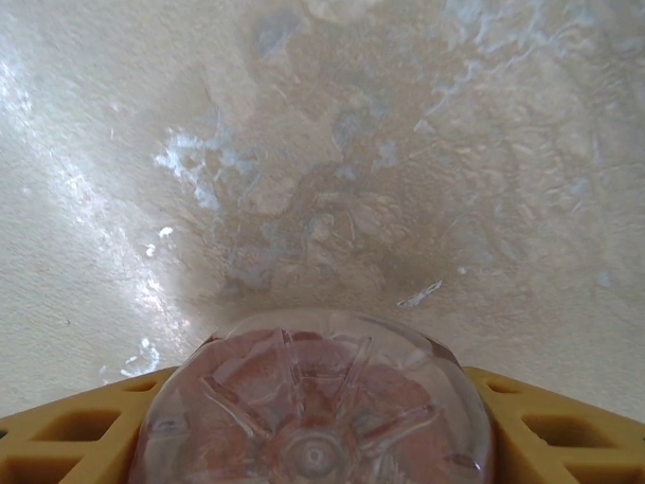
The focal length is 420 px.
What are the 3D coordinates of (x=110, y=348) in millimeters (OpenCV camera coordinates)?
(-58, 29, 113)

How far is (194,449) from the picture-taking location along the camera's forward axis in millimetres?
65

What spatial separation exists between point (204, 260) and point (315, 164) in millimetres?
36

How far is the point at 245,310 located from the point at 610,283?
95 millimetres

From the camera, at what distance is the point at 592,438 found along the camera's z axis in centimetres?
6.7

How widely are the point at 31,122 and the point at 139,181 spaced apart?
2.6cm

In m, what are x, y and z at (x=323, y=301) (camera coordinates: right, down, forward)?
(0.000, 0.015, 0.108)

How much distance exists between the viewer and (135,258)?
4.05 inches

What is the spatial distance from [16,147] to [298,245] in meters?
0.068

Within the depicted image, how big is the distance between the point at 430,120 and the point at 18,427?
95 millimetres

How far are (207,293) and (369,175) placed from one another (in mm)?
51

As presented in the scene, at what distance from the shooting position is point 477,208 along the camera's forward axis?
0.327ft

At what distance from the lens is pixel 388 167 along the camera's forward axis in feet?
0.314

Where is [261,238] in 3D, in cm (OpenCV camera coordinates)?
(-1.5, -0.1, 10.2)

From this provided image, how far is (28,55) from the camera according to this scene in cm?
8.5

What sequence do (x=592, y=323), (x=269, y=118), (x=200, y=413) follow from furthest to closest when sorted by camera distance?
(x=592, y=323) → (x=269, y=118) → (x=200, y=413)

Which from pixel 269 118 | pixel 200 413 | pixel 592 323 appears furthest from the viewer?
pixel 592 323

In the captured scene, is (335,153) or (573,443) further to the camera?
(335,153)

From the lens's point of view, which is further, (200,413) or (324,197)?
(324,197)

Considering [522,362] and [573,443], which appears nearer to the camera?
[573,443]

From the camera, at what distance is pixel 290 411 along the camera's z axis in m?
0.068

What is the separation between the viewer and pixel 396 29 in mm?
85

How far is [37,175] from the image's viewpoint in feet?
0.311
